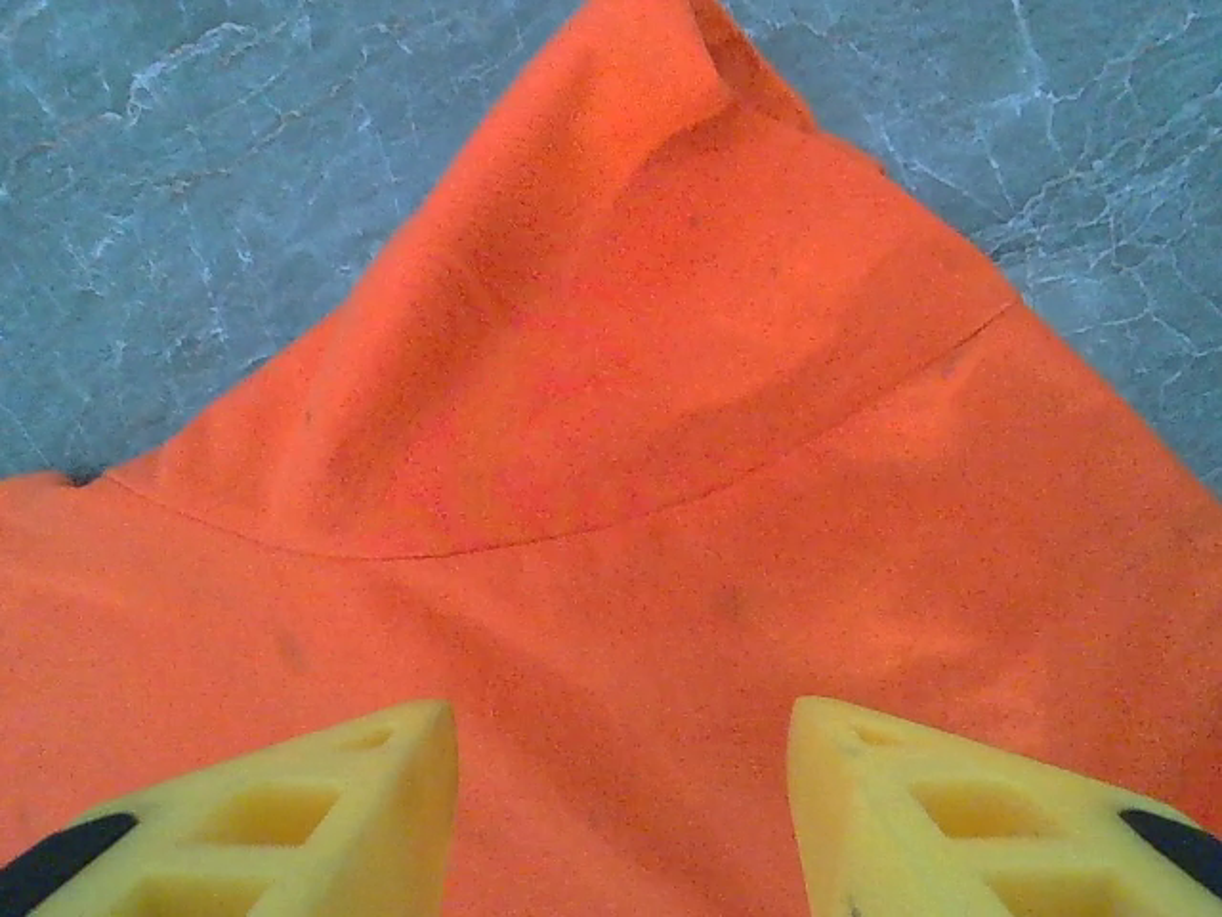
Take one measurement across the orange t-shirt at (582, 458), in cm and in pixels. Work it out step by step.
True span ≈ 22.3 cm
Endpoints: (144, 458), (1173, 458)
Span in the image = 1173 - 144 = 1029 px
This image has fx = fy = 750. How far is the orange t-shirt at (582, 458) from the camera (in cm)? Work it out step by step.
Depth = focal length · true span / span in the image = 750 · 22.3 / 1029 = 16.3 cm
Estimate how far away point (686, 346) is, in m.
0.15
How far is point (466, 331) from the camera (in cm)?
15.8
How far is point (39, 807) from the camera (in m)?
0.20
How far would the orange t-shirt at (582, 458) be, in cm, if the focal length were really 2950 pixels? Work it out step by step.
Depth = focal length · true span / span in the image = 2950 · 22.3 / 1029 = 63.9 cm
